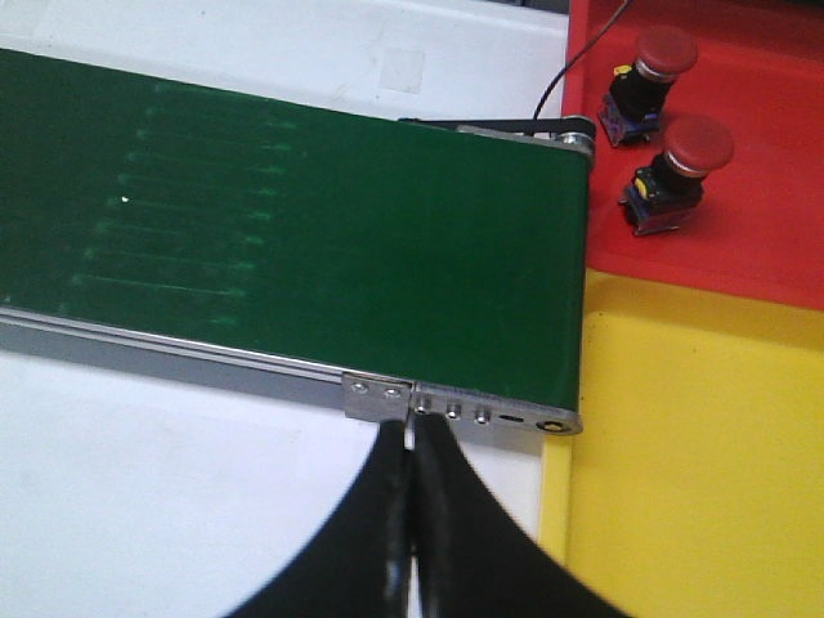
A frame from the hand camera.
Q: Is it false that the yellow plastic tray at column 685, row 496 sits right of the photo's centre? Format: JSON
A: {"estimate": "no"}
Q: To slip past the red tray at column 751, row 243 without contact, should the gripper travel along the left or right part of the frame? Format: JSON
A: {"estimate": "left"}
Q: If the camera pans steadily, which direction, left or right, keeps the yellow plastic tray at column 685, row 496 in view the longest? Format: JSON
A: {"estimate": "right"}
